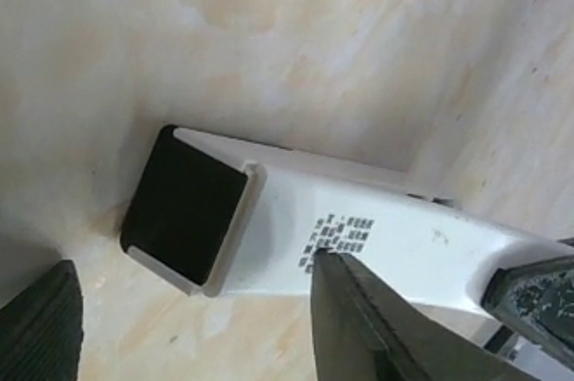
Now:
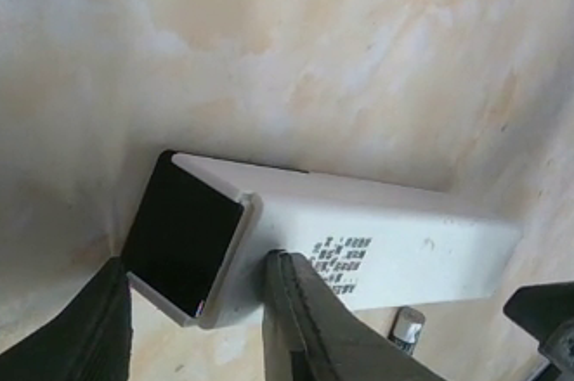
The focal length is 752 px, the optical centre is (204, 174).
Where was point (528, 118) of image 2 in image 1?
[478, 110]
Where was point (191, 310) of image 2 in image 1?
[198, 280]
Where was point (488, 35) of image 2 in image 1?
[451, 28]
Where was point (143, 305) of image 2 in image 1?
[144, 278]
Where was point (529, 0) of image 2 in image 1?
out of view
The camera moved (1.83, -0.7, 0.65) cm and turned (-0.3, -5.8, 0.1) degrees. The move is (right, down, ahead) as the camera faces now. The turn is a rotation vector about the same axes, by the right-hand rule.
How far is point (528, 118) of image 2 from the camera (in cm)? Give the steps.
Same point in image 1: (478, 110)
Lens distortion: small
Without the rotation = (478, 110) rotated by (0.3, 5.8, -0.1) degrees = (568, 103)
Shift in x = 568 - 528 = 40 px
Pixels from centre = 568 - 204 = 364 px
Depth = (focal length * move right - pixels from centre * move ahead) / shift = (752 * 1.83 - 364 * 0.65) / 40 = (1376.16 - 236.6) / 40 = 1139.56 / 40 = 28.5 cm
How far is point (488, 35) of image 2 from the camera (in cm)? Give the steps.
Same point in image 1: (451, 28)
Lens distortion: small
Without the rotation = (451, 28) rotated by (0.3, 5.8, -0.1) degrees = (539, 17)
Shift in x = 539 - 488 = 51 px
Pixels from centre = 539 - 204 = 335 px
Depth = (focal length * move right - pixels from centre * move ahead) / shift = (752 * 1.83 - 335 * 0.65) / 51 = (1376.16 - 217.75) / 51 = 1158.41 / 51 = 22.7 cm
